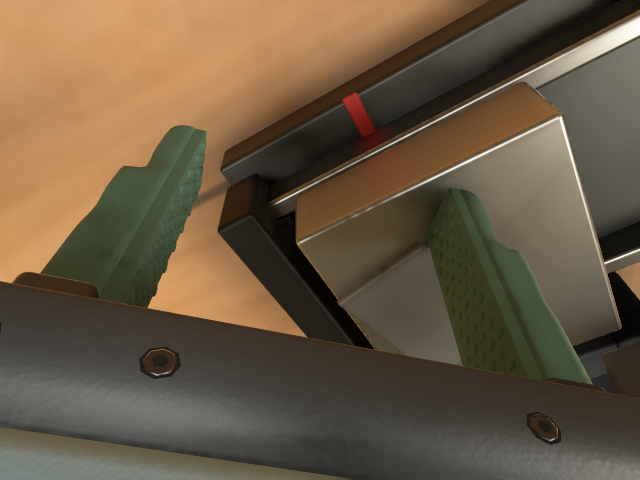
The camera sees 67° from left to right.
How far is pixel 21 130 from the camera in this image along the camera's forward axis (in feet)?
0.66

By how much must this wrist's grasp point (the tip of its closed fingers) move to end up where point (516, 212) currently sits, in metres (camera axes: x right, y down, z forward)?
(0.062, 0.008, 0.006)

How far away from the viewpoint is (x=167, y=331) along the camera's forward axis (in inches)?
2.46

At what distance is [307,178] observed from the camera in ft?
0.61

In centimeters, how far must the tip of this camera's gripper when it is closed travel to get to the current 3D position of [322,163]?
3.9

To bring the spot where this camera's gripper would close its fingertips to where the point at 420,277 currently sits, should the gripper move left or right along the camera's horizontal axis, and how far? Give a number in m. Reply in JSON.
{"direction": "right", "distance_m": 0.033}

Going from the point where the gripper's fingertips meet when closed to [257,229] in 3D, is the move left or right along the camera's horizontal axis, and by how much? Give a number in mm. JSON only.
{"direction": "left", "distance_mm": 24}

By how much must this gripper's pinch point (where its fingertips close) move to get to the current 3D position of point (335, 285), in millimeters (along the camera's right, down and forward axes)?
(4, 33, 21)

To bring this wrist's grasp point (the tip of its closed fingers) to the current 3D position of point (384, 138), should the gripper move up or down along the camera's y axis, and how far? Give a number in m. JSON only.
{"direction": "up", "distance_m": 0.021}

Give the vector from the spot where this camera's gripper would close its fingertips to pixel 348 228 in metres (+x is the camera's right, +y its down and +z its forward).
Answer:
(0.008, 0.013, 0.007)

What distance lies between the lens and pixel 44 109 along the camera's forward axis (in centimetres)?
19.7

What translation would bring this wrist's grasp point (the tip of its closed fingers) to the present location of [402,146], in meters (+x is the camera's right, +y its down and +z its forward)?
(0.028, -0.016, 0.019)

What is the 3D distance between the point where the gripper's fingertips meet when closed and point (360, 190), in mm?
17

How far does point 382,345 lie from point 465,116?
0.300 ft

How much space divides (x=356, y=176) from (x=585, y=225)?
0.08 metres

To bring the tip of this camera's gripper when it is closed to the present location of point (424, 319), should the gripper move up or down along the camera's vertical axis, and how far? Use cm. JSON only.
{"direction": "down", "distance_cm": 4.6}

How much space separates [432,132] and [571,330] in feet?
0.32

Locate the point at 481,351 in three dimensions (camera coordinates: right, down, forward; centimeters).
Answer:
(3.6, 2.5, 10.9)

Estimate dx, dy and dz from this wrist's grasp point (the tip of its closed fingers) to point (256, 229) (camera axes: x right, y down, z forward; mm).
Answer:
(-24, 13, 23)

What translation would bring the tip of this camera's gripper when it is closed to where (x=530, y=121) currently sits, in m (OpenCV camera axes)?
(0.060, -0.018, -0.009)
